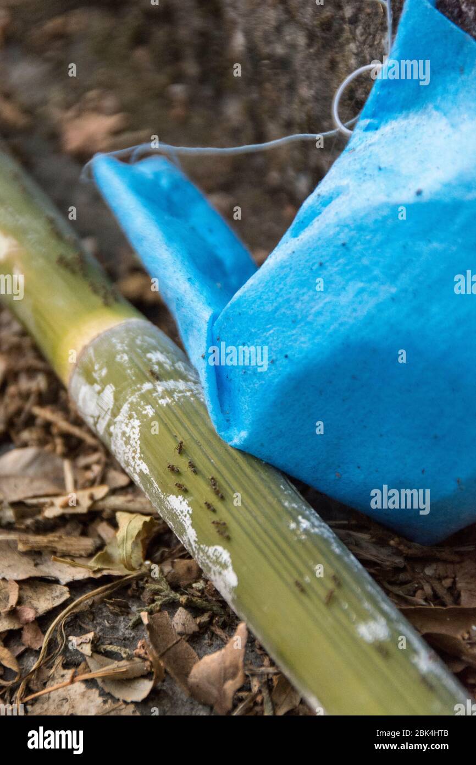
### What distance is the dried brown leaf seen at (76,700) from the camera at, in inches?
10.4 in

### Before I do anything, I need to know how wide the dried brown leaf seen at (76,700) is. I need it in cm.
1.2 cm

